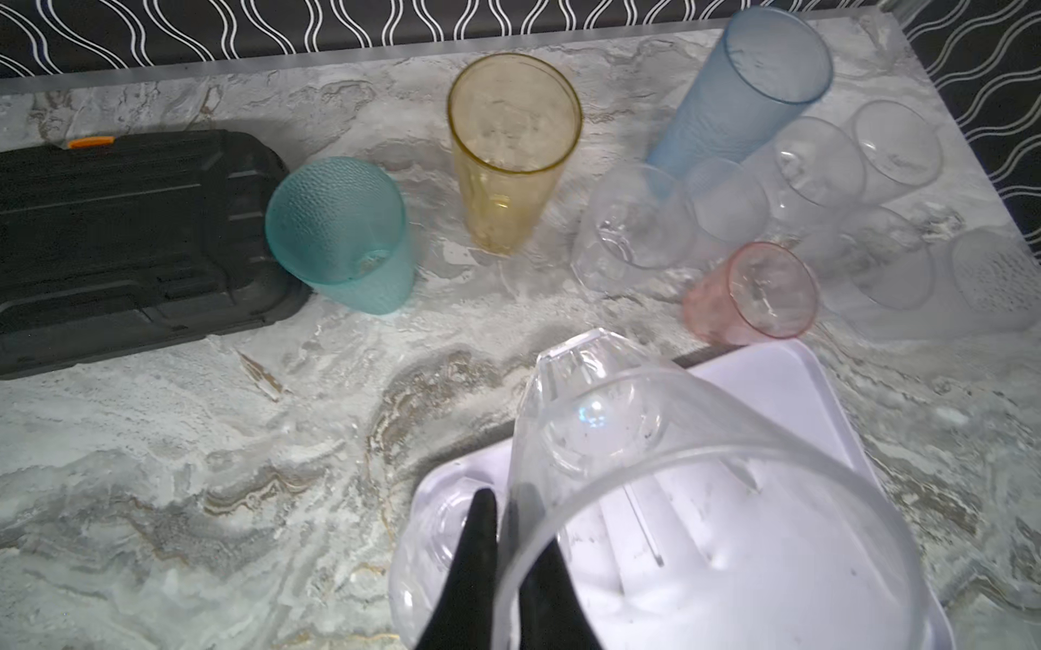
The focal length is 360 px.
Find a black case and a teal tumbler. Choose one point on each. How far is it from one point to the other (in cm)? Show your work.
Black case: pixel (139, 262), depth ~ 24.3 cm
Teal tumbler: pixel (338, 224), depth ~ 26.0 cm
Gap in the image plane ~ 12.8 cm
Depth gap = 26.0 - 24.3 = 1.7 cm
Total distance = sqrt(gap in the image plane**2 + depth gap**2) = sqrt(12.8**2 + 1.7**2) = 12.9 cm
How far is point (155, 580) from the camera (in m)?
0.254
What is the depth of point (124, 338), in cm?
24.8
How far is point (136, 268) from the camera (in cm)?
24.2
